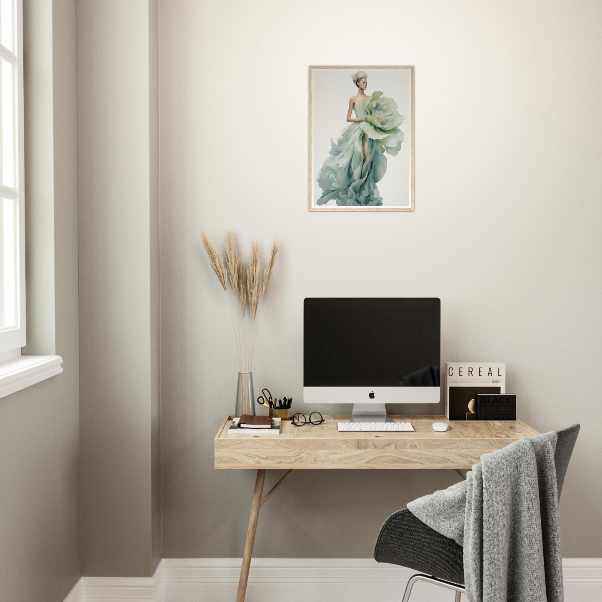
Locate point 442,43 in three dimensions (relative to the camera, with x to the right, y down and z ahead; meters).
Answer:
(0.60, -1.09, 2.19)

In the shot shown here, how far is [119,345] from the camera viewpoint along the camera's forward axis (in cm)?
206

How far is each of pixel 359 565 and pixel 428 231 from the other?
1.47 meters

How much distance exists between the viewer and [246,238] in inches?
87.3

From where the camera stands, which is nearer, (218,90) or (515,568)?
(515,568)

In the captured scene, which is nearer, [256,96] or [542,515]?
[542,515]

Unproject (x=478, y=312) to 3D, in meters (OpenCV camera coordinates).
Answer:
(0.77, 0.05, 2.22)

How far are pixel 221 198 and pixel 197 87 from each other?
1.57 feet

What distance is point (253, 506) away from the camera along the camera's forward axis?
1952mm

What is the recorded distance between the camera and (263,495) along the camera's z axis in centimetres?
224

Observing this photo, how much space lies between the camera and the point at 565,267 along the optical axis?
2.21 m

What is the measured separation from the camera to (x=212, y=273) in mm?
2227

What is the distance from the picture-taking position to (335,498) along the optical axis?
7.35ft

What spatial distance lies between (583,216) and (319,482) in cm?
161

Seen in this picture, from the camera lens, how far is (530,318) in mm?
2221

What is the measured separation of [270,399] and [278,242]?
662 millimetres

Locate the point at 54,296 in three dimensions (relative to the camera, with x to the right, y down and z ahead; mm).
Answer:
(-873, -16, 1825)

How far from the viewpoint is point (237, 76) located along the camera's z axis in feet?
7.20

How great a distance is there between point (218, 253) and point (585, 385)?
1.68 m

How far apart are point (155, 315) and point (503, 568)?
154 cm
